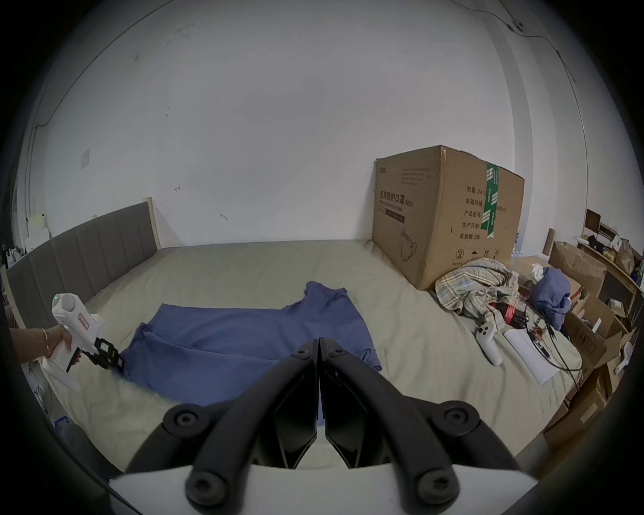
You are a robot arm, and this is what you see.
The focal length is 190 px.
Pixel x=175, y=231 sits 106.0 cm from the camera.
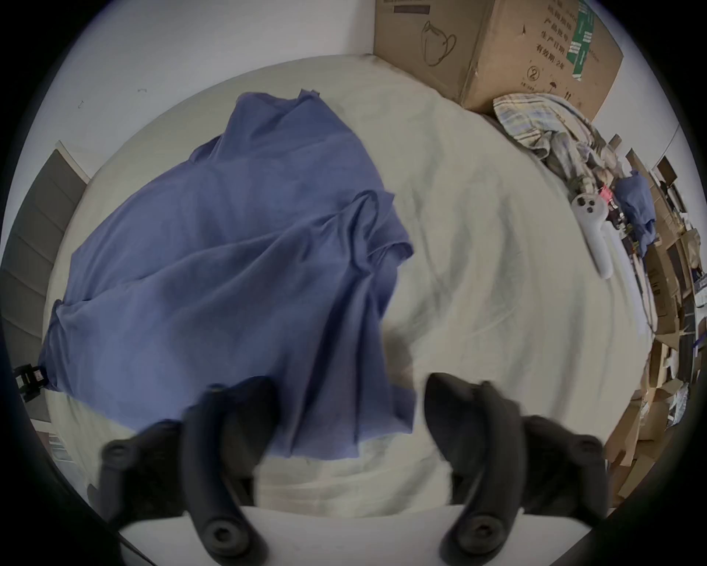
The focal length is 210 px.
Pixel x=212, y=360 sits 15.9 cm from the camera.
